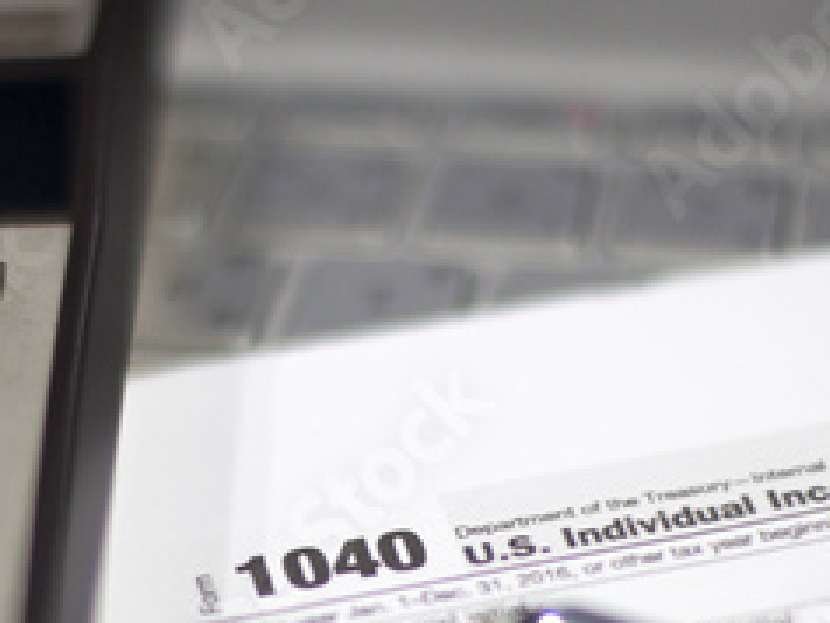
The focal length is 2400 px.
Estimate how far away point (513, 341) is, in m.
0.213
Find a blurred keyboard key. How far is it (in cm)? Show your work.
Location: (376, 295)
Opposite edges: (292, 306), (474, 281)
Span in pixels = sqrt((474 - 292)**2 + (306 - 281)**2) = 184 px
Real span ~ 1.8 cm
Depth = focal length * real span / span in pixels = 2400 * 1.8 / 184 = 23.5 cm
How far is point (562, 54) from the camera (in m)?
0.252
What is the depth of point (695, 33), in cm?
25.1
